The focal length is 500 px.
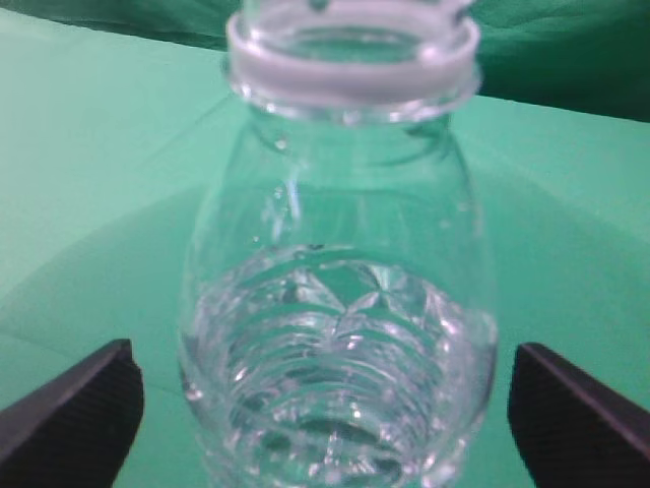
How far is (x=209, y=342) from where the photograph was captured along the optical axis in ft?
0.733

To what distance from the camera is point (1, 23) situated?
0.566 meters

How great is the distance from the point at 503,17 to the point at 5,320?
41.9 centimetres

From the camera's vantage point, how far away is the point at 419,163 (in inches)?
13.75

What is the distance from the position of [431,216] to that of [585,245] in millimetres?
86

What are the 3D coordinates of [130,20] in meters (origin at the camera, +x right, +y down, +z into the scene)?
(-0.222, -0.232, 0.569)

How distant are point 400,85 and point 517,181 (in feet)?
0.497

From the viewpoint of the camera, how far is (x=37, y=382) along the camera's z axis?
0.211 meters

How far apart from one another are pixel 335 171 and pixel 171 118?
0.150 m

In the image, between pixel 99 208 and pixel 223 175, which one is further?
pixel 223 175

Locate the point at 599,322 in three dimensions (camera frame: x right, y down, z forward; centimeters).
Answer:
(12.9, 4.6, 23.7)

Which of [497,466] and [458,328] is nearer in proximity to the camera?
[497,466]

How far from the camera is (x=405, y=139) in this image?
374 millimetres

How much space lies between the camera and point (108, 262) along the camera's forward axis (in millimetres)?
269

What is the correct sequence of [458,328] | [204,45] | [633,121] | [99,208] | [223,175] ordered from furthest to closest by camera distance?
[204,45] → [633,121] → [223,175] → [99,208] → [458,328]

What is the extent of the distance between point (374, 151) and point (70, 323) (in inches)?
8.79

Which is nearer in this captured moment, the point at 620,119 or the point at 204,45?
the point at 620,119

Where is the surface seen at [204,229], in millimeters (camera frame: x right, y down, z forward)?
(-72, 2, 292)

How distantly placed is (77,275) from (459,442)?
202 millimetres

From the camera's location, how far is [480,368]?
0.215 metres

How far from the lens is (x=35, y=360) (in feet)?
0.723

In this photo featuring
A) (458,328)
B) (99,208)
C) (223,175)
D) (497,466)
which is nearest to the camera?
(497,466)

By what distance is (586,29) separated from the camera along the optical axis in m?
0.408
